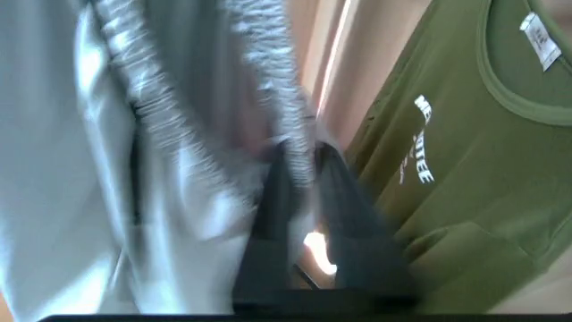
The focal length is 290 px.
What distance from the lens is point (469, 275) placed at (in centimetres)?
25.1

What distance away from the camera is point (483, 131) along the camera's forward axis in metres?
0.277

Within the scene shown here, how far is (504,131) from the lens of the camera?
0.252 meters

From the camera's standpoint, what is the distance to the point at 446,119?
33.9 cm

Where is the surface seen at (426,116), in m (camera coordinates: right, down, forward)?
(0.190, -0.060, 0.385)

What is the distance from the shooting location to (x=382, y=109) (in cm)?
52.9

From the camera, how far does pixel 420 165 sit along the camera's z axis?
1.206 ft

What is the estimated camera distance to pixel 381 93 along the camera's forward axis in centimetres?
54.9

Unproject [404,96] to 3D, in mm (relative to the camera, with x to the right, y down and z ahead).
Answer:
(190, -104, 457)

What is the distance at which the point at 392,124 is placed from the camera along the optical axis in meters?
0.479

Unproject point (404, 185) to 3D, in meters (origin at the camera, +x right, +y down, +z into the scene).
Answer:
(0.164, 0.033, 0.395)

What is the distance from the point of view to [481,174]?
0.261 meters
